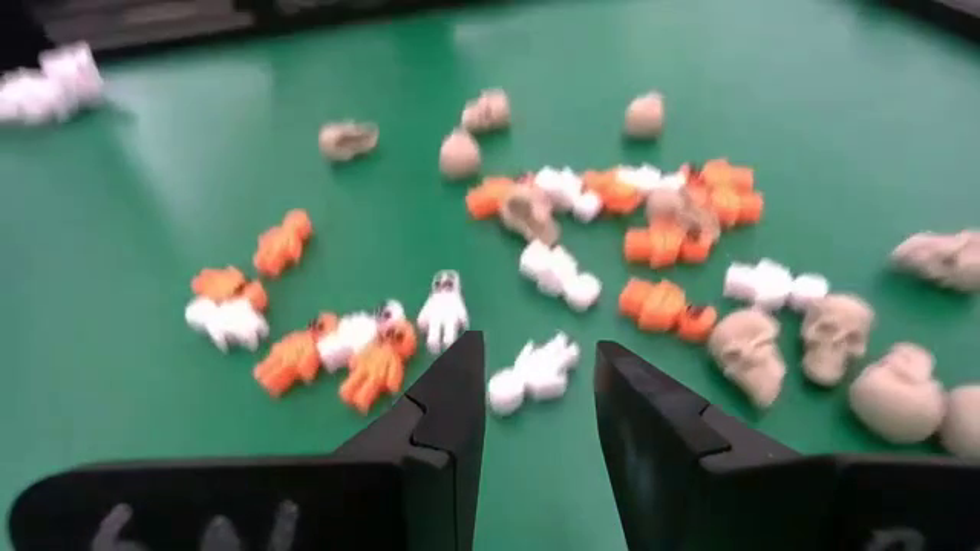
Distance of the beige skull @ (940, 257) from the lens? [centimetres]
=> 18.4
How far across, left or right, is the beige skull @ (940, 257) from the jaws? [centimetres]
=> right: 15.5
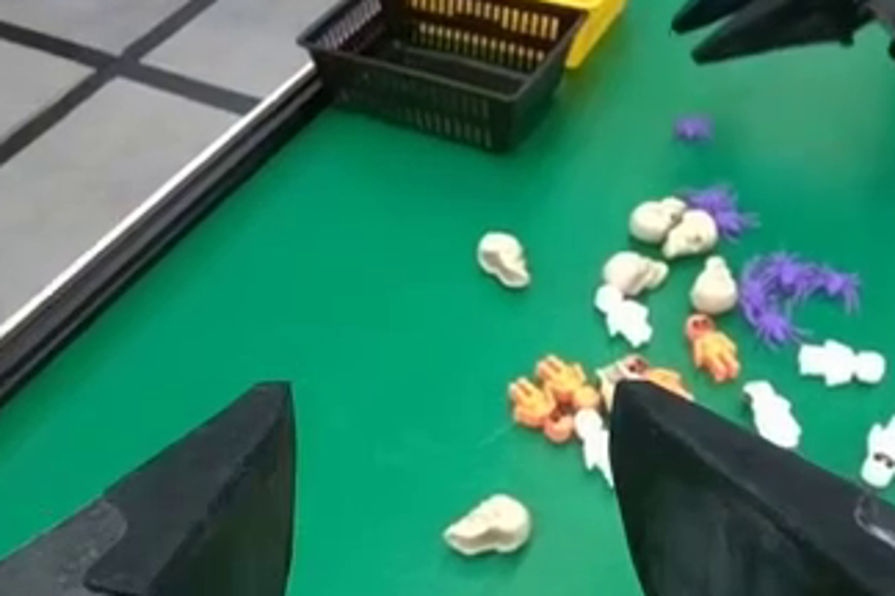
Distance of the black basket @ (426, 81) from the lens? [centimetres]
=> 52.3
